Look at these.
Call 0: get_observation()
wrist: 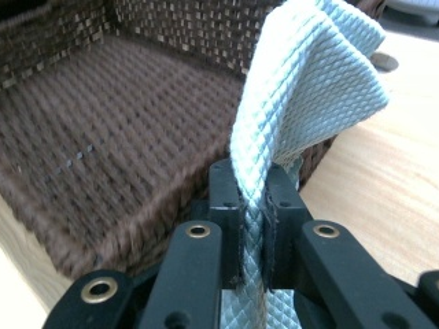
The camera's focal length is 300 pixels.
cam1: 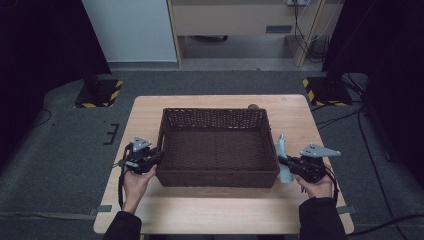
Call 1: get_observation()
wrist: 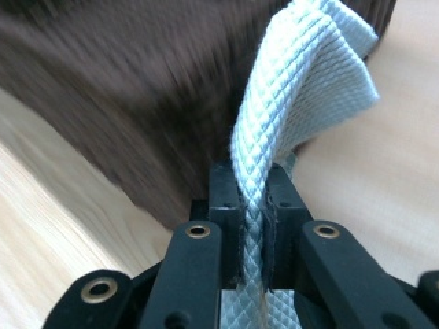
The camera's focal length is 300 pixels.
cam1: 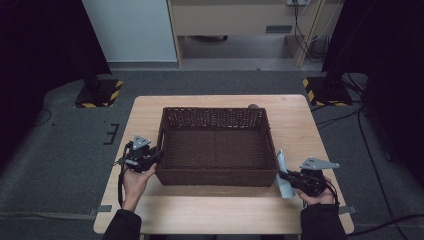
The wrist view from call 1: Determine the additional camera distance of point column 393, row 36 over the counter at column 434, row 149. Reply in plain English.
From the viewpoint, point column 393, row 36 is farther than the counter at column 434, row 149 by approximately 3.6 in.

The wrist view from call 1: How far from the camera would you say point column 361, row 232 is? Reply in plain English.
Along the camera's viewing axis, point column 361, row 232 is 7.3 in out.

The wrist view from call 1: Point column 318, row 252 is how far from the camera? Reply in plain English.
The camera sees point column 318, row 252 at a depth of 2.4 in.

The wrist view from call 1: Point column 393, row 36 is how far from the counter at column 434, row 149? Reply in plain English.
The straight-line distance between the counter at column 434, row 149 and point column 393, row 36 is 6.1 in.

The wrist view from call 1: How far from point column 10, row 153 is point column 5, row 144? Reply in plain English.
The distance separating point column 5, row 144 and point column 10, row 153 is roughly 0.6 in.

